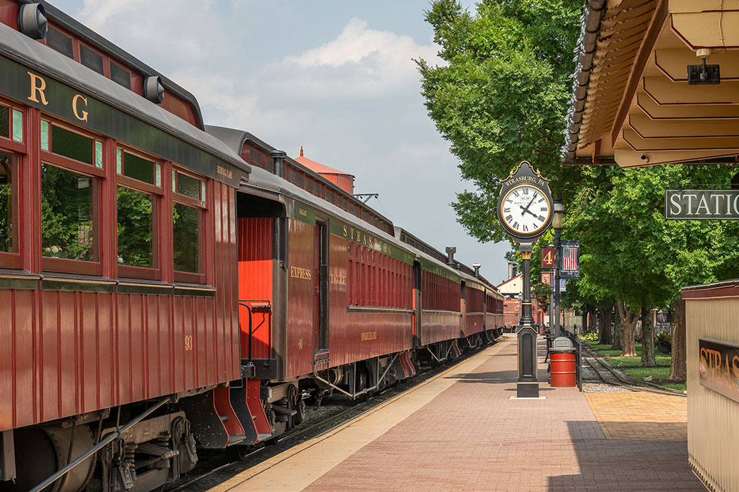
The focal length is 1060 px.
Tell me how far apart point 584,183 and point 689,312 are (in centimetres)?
1416

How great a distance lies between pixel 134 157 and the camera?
7.41 metres

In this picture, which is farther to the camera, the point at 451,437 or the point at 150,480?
the point at 451,437

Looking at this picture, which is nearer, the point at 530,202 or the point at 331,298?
the point at 331,298

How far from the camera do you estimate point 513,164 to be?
76.2ft

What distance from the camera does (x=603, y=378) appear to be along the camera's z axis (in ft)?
85.7

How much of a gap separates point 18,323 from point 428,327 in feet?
68.3

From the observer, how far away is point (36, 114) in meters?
5.90

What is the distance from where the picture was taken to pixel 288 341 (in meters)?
11.5

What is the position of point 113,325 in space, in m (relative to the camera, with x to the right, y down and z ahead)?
(-1.66, 0.51, 6.86)

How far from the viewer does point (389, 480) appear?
9825 millimetres

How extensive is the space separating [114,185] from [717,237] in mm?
14520

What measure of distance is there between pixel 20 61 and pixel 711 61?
4673mm

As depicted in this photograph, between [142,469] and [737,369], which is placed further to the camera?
[142,469]

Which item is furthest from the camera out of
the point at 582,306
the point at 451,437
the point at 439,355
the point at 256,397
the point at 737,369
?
the point at 582,306

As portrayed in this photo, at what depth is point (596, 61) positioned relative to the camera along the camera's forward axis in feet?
25.9

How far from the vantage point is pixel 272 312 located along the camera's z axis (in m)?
11.2

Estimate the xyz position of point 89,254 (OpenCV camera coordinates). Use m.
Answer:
(-1.74, 0.05, 6.59)

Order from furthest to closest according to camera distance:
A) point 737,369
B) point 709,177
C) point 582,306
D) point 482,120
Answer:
point 582,306 > point 482,120 > point 709,177 > point 737,369

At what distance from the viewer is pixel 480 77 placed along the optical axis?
2368 centimetres

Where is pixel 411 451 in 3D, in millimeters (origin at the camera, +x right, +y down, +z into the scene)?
(480, 2331, 11929)

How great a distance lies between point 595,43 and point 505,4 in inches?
749

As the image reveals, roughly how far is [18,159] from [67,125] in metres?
0.70
